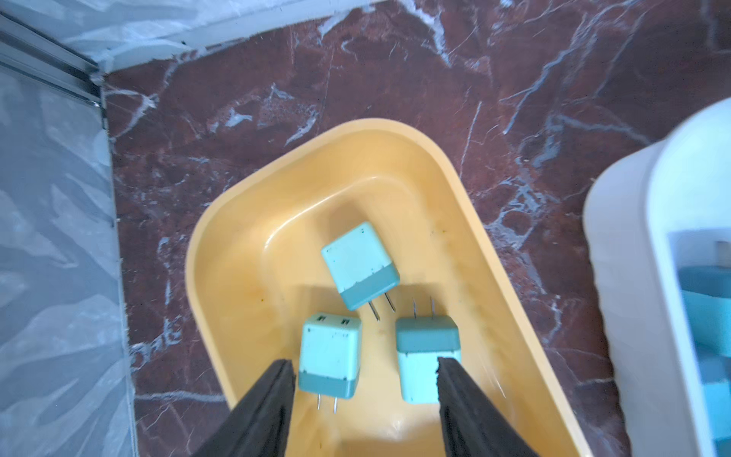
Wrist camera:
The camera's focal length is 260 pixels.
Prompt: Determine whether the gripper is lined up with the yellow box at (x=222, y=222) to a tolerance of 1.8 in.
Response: nope

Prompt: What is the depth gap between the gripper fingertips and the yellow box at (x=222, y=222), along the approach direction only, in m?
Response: approximately 0.078 m

